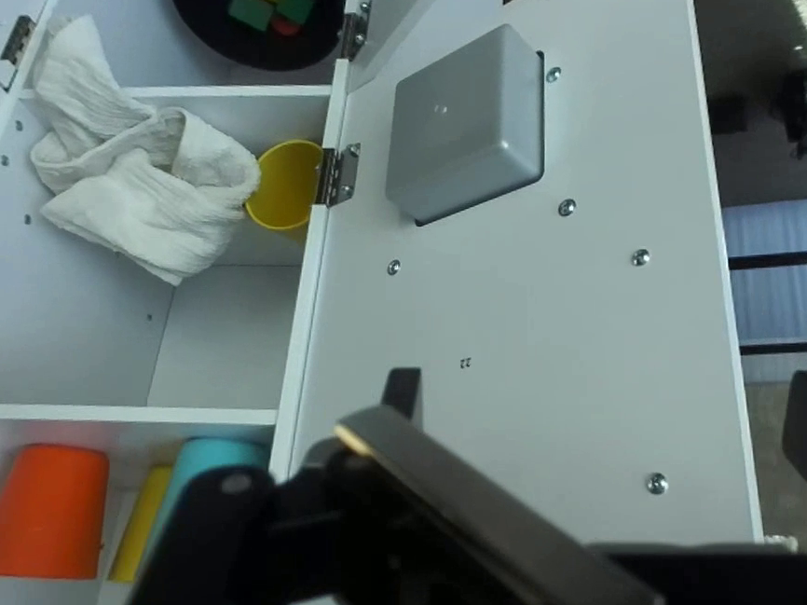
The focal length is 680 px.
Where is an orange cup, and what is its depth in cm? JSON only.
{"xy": [42, 531], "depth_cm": 44.1}
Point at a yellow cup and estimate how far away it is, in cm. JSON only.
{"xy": [278, 205], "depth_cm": 54.4}
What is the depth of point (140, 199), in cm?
53.5
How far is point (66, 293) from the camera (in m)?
0.568
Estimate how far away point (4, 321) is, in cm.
50.3
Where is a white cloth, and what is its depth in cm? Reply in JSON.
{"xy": [150, 177], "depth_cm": 53.2}
